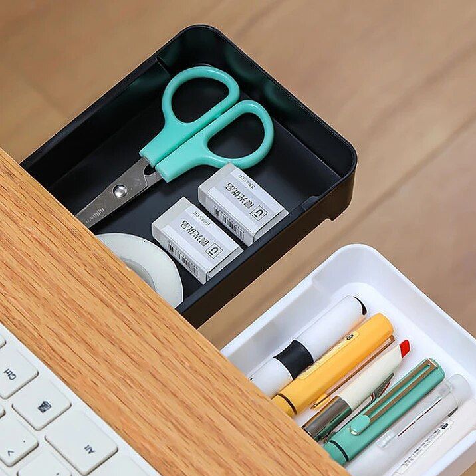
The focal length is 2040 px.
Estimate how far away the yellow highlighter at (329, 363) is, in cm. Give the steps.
Edge pixels: (282, 410), (390, 321)
Actual size parallel to the image plane ~ 6.7 cm
Size in the image = sqrt((390 - 282)**2 + (410 - 321)**2) = 140 px
Distance = focal length * actual size / size in the image = 2040 * 6.7 / 140 = 97.6 cm
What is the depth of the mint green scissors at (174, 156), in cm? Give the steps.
Edge pixels: (75, 215), (274, 139)
Actual size parallel to the image plane ~ 10.8 cm
Size in the image = sqrt((274 - 75)**2 + (215 - 139)**2) = 213 px
Distance = focal length * actual size / size in the image = 2040 * 10.8 / 213 = 103.4 cm
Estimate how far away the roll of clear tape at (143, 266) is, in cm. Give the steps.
Edge pixels: (100, 234), (178, 305)
Actual size parallel to the image plane ~ 5.2 cm
Size in the image = sqrt((178 - 100)**2 + (305 - 234)**2) = 105 px
Distance = focal length * actual size / size in the image = 2040 * 5.2 / 105 = 101.0 cm
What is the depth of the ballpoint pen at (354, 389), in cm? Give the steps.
Edge pixels: (308, 435), (410, 345)
Actual size parallel to the image plane ~ 6.5 cm
Size in the image = sqrt((410 - 308)**2 + (435 - 345)**2) = 136 px
Distance = focal length * actual size / size in the image = 2040 * 6.5 / 136 = 97.5 cm
